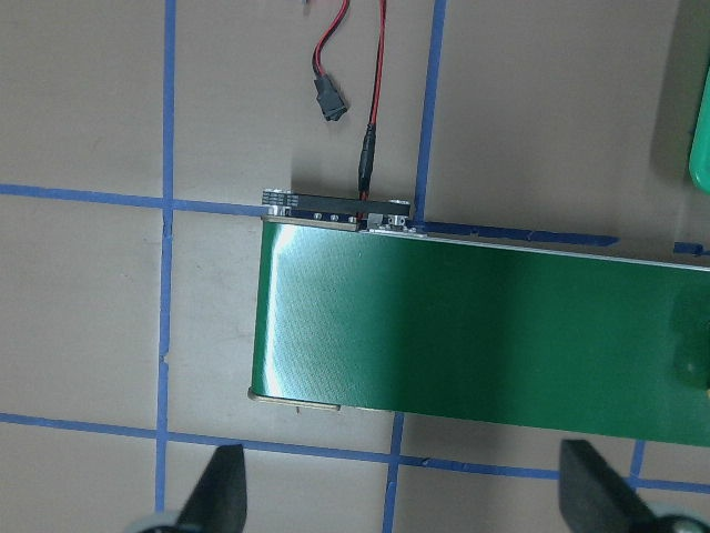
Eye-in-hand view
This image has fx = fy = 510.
(1) What's the z-distance of point (638,348) from the camera? No need to be exact. Spell it out.
Solution: Forty-two centimetres.
(2) What's the z-distance of point (539,124) from the camera? No need to be exact. Spell it out.
Solution: Forty-six centimetres.
(3) What's the z-distance of point (455,428) from the camera? No need to be exact. Spell it out.
Solution: Fifty-one centimetres.
